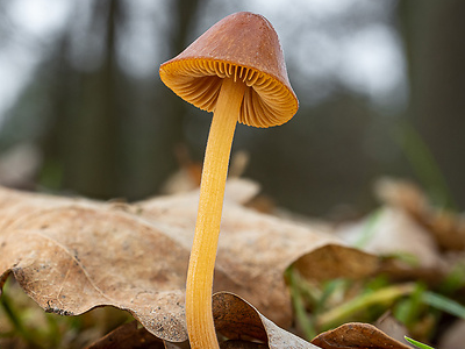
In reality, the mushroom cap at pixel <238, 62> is 1.8 centimeters wide.
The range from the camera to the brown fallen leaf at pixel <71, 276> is 12.6 centimeters.
